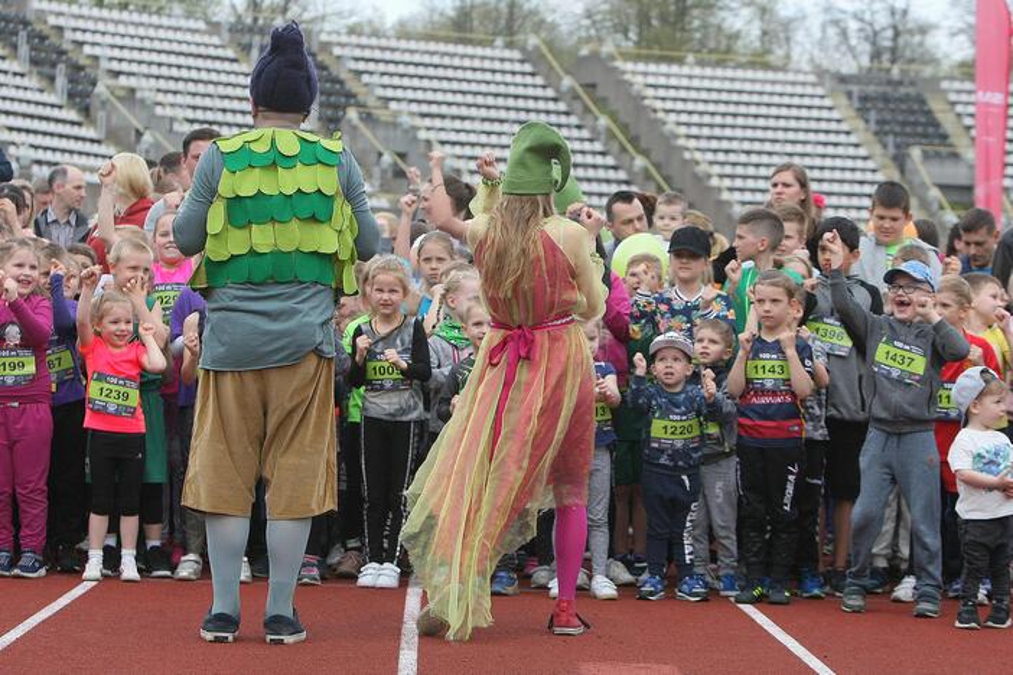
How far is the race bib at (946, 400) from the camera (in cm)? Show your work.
Edge pixels: (948, 382), (947, 421)
True span ≈ 21.6 cm
Apparent span = sqrt((948 - 947)^2 + (421 - 382)^2) = 39 px
Focal length ≈ 1660 px
Distance = focal length * true span / apparent span = 1660 * 21.6 / 39 = 919.4 cm
